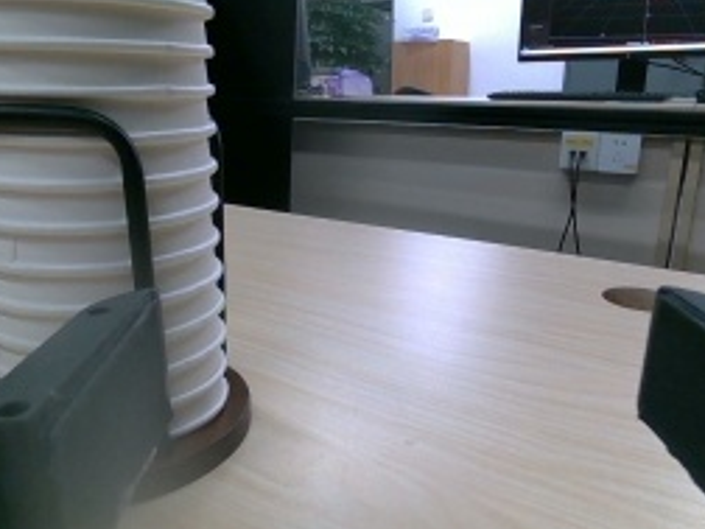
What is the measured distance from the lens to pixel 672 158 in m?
1.321

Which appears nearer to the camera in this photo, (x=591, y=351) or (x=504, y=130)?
(x=591, y=351)

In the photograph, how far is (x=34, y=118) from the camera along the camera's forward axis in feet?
0.568

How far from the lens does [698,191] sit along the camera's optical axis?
1310 mm

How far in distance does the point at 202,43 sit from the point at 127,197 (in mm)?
61

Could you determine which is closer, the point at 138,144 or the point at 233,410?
the point at 138,144

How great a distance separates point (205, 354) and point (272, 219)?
41.5cm

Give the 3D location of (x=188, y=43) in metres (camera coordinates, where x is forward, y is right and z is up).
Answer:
(0.200, -0.053, 0.072)

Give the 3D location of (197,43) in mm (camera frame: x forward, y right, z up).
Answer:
(204, -52, 74)

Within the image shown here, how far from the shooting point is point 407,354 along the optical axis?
0.321 metres

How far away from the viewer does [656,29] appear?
157.9cm

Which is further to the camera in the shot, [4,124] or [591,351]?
[591,351]

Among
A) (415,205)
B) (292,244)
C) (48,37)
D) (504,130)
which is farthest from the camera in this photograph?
(415,205)

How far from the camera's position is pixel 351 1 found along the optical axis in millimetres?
4720

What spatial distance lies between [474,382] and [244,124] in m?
1.263

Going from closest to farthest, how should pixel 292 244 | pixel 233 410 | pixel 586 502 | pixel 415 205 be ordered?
pixel 586 502, pixel 233 410, pixel 292 244, pixel 415 205

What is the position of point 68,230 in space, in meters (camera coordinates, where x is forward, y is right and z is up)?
(0.187, -0.087, 0.010)

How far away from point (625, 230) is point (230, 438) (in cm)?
136.5

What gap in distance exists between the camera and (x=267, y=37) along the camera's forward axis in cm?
142.0

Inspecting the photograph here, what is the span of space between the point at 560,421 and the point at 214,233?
0.537ft

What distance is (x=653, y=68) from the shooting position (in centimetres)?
170.5

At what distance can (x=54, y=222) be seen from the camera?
0.187 metres

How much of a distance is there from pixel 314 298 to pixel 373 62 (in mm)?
4720
